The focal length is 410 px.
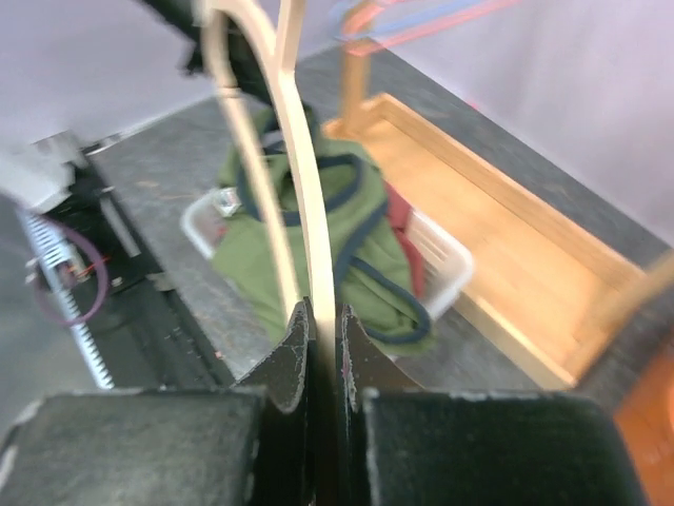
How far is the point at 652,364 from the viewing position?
574 mm

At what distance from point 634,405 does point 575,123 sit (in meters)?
0.488

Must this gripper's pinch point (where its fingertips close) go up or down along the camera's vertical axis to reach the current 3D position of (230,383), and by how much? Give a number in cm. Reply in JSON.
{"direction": "down", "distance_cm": 15.7}

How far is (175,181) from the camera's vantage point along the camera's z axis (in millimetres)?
751

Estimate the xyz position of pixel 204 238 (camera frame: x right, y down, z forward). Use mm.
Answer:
(-186, -22, 586)

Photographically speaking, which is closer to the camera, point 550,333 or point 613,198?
point 550,333

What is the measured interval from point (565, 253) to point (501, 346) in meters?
0.217

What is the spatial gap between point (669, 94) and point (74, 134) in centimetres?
104.6

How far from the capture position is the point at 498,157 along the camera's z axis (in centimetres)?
80.3

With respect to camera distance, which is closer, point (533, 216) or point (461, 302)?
point (461, 302)

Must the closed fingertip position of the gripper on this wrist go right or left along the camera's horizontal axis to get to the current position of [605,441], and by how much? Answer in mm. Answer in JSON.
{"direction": "right", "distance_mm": 23}

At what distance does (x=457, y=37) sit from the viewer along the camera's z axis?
84.4cm

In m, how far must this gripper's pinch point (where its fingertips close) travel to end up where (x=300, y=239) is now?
0.326

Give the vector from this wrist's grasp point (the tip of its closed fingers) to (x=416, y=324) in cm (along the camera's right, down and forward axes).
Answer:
(9.7, 6.1, 33.0)

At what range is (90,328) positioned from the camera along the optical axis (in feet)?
1.940

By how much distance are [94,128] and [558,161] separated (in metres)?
0.938

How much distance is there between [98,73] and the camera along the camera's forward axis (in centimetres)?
77.2

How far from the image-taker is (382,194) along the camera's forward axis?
0.493 m

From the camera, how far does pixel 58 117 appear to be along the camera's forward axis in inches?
31.12

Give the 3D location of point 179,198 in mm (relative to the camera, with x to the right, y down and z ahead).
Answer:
(-277, -98, 730)

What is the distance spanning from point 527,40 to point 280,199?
57.2cm

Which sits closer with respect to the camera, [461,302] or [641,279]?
[641,279]

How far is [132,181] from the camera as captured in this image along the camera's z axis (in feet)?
2.458

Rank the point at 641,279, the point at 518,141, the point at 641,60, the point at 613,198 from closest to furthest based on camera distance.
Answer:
the point at 641,279, the point at 641,60, the point at 613,198, the point at 518,141

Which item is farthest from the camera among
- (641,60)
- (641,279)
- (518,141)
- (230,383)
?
(518,141)

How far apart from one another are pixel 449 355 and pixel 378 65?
693mm

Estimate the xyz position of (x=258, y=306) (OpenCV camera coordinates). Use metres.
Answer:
(-0.086, 0.058, 0.460)
